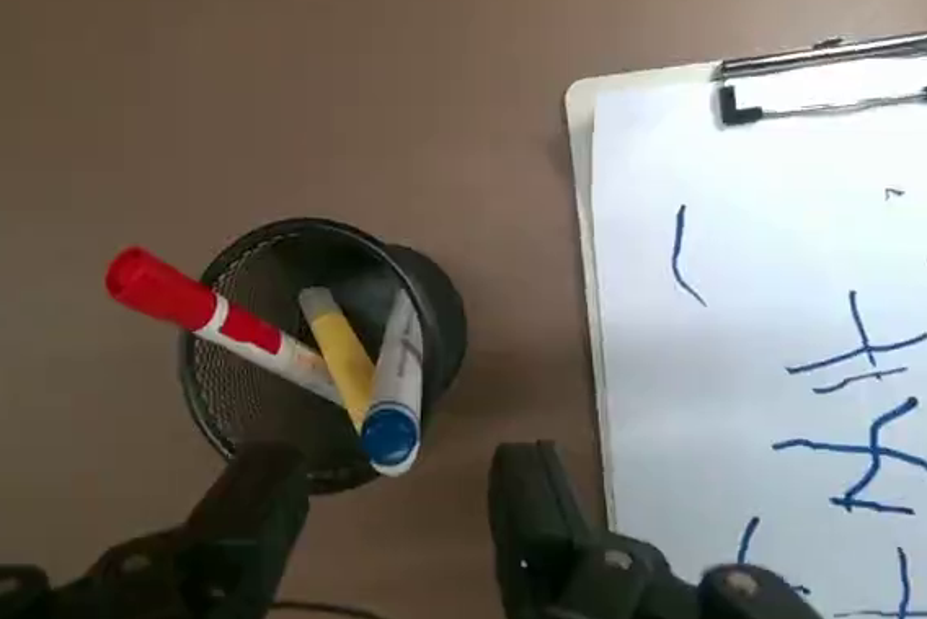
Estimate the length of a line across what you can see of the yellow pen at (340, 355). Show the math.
Actual size ~ 1.5 cm
Opposite edges: (326, 362), (362, 346)
Size in the image = sqrt((362 - 326)**2 + (362 - 346)**2) = 39 px
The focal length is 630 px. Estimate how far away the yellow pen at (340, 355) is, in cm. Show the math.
Distance = focal length * actual size / size in the image = 630 * 1.5 / 39 = 24.2 cm
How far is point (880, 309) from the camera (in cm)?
26.1
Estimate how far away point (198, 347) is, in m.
0.215
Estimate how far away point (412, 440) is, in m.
0.174
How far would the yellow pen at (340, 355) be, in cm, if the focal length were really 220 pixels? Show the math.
Distance = focal length * actual size / size in the image = 220 * 1.5 / 39 = 8.5 cm
